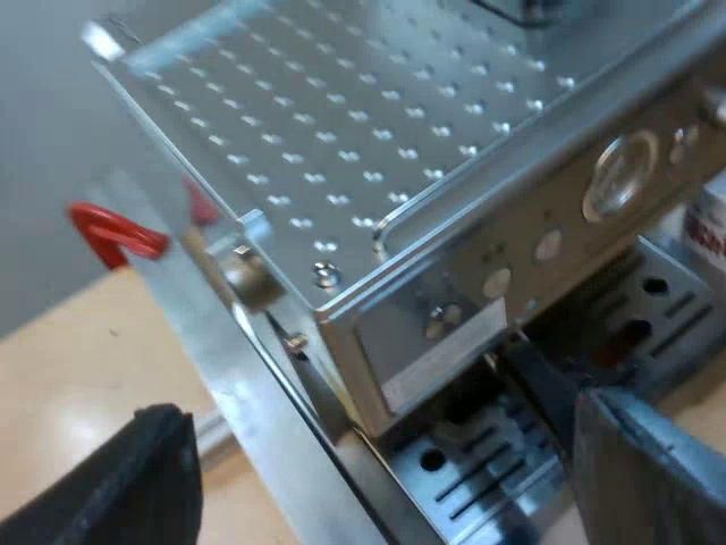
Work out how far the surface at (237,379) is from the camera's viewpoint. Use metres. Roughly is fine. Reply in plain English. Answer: The camera sees the surface at (237,379) at a depth of 0.57 m.
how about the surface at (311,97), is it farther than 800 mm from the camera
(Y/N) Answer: N.
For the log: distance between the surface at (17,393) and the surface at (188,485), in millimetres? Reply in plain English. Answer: Going straight from the surface at (17,393) to the surface at (188,485) covers 642 mm.
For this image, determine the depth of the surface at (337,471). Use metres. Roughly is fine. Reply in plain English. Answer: From the lens, the surface at (337,471) is about 0.50 m away.
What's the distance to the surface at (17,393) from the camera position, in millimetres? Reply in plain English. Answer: The distance from the camera to the surface at (17,393) is 669 mm.
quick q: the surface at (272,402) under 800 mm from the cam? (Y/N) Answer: Y.
